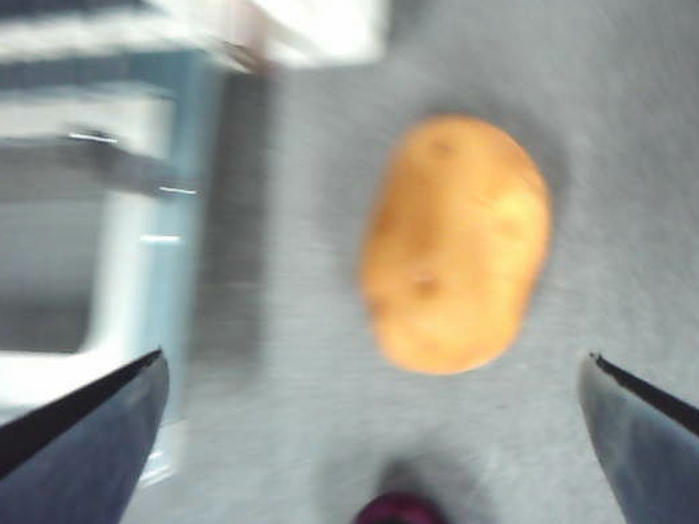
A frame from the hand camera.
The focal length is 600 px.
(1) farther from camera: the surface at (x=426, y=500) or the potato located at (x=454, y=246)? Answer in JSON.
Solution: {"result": "surface at (x=426, y=500)"}
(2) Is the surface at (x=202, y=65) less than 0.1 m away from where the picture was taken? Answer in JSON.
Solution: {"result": false}
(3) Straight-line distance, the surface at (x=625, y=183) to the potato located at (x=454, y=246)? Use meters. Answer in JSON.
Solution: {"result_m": 0.088}
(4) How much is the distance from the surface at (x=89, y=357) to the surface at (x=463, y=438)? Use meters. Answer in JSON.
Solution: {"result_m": 0.148}
